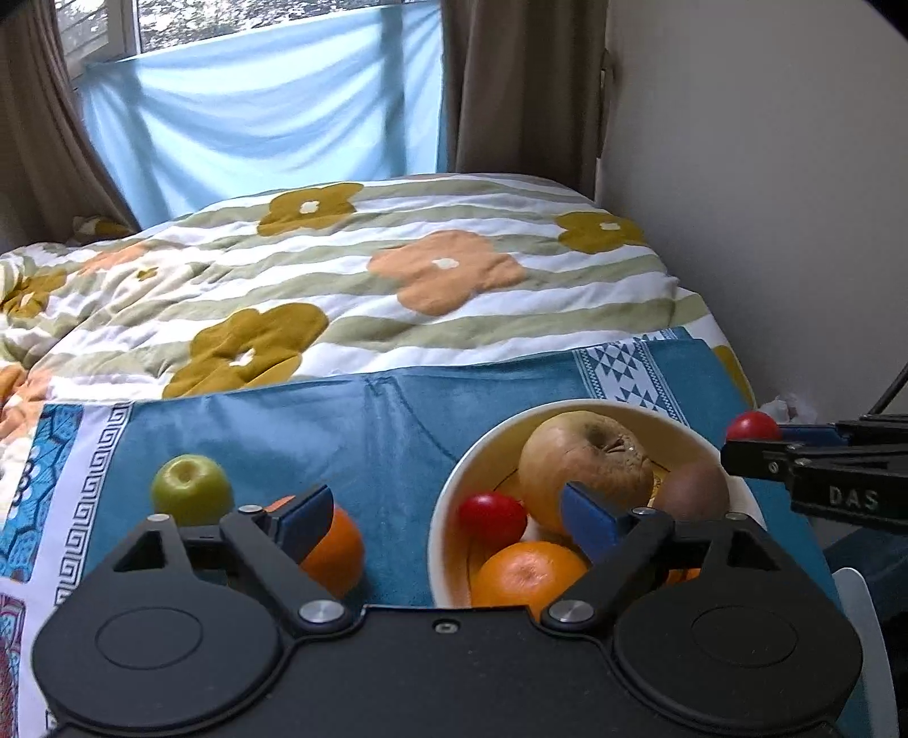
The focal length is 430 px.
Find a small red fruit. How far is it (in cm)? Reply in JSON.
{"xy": [491, 514], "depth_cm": 21.3}
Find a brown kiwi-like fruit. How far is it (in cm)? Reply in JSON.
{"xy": [696, 489], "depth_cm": 20.8}
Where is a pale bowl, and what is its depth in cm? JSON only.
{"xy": [440, 528], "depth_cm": 20.3}
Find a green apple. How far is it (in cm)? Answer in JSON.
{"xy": [190, 489], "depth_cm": 20.5}
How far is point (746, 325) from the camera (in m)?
0.758
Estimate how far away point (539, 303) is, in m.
0.711
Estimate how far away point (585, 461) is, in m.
0.190
